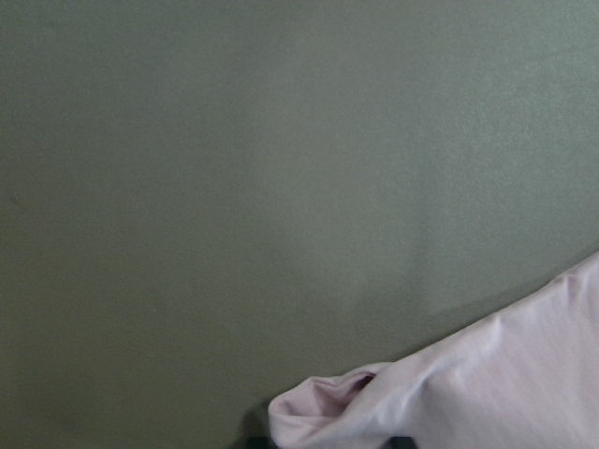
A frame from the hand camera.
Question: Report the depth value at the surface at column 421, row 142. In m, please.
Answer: 0.167 m

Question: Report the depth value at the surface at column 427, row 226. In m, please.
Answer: 0.164 m

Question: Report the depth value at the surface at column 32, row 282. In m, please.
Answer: 0.152 m

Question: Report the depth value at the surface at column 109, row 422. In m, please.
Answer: 0.149 m

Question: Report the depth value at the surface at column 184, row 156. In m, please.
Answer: 0.161 m

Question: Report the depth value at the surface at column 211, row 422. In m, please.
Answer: 0.151 m

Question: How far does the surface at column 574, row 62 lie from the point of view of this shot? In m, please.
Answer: 0.176 m

